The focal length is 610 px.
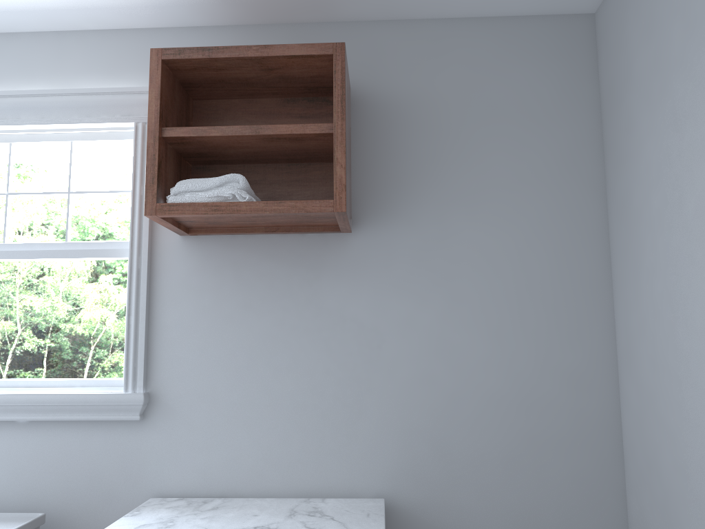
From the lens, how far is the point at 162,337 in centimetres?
225

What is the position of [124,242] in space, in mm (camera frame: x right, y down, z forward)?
(-889, -84, 2379)

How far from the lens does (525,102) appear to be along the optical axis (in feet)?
7.58

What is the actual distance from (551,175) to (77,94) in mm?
1828

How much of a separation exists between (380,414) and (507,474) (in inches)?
19.2

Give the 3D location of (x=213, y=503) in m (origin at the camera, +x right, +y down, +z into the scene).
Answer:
(-0.47, 0.81, 2.08)

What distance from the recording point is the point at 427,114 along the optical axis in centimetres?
232

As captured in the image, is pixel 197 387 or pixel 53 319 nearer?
pixel 197 387

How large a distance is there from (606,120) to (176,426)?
1.92 meters

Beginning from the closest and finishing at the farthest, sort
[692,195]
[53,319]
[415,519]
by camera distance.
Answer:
1. [692,195]
2. [415,519]
3. [53,319]

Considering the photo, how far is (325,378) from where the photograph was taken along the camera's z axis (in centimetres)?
221

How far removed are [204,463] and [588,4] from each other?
7.22ft

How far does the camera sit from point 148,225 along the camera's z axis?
229 centimetres

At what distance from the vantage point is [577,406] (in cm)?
215

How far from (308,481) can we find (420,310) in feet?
2.39

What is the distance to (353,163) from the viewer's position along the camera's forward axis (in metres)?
2.31

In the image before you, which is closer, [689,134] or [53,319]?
[689,134]

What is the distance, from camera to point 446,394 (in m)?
2.18

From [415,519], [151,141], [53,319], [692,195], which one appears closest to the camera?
[692,195]

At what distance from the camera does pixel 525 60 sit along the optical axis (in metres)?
2.33

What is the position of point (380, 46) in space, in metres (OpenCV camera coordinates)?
(0.11, -0.84, 2.36)

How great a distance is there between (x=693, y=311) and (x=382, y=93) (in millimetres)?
1321
